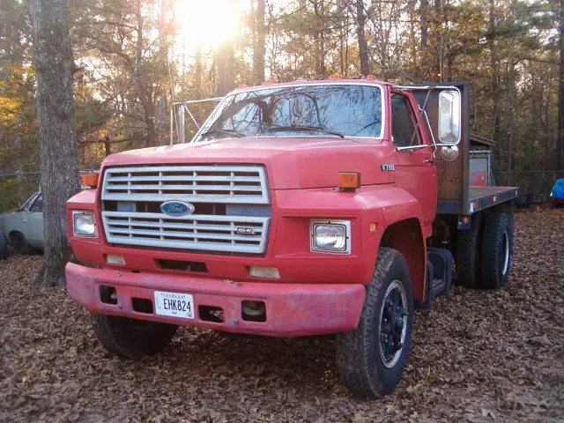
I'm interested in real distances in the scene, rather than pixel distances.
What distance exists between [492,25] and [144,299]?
22.3 metres

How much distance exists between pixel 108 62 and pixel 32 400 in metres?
21.2

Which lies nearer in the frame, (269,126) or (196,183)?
(196,183)

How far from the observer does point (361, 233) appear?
3.31 m

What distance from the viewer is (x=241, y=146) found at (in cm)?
379

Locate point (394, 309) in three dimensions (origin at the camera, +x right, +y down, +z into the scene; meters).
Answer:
(0.81, 0.71, 4.07)

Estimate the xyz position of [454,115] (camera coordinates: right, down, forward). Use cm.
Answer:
(145, -81, 475)

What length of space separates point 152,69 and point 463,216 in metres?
17.2

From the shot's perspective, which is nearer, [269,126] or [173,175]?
[173,175]

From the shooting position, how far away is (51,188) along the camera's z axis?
25.6 ft

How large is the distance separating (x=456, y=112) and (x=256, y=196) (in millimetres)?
2214

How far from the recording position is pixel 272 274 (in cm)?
349

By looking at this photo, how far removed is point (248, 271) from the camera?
3.51 metres

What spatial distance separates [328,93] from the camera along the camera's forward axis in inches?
192

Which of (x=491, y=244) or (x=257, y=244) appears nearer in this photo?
(x=257, y=244)

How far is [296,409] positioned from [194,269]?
117 cm

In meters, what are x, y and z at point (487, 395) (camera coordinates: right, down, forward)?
(1.43, 1.28, 3.92)

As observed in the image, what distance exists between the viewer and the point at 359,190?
12.0 ft

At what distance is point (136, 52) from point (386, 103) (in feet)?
61.3

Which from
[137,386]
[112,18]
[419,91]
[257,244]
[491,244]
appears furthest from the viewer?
[112,18]

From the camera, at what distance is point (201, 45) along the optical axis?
2800 cm

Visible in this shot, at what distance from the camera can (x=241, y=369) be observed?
452cm

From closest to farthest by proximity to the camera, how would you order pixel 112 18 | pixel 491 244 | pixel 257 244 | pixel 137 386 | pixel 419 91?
1. pixel 257 244
2. pixel 137 386
3. pixel 419 91
4. pixel 491 244
5. pixel 112 18
